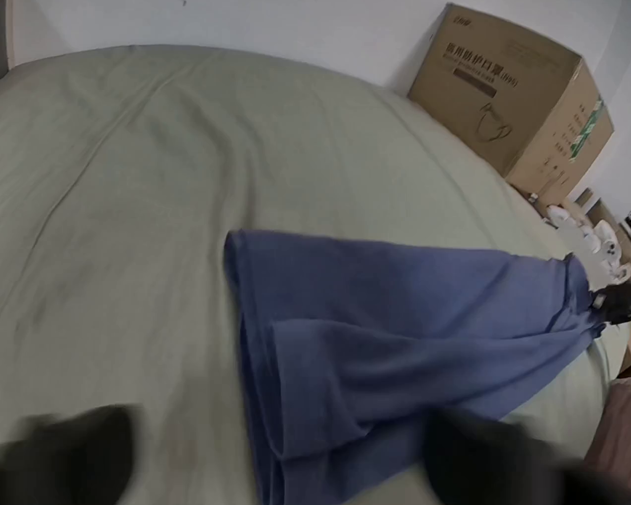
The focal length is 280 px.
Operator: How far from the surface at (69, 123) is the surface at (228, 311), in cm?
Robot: 32.5 cm
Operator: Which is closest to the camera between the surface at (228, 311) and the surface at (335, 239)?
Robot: The surface at (228, 311)
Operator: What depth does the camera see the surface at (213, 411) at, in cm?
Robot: 11.4 cm
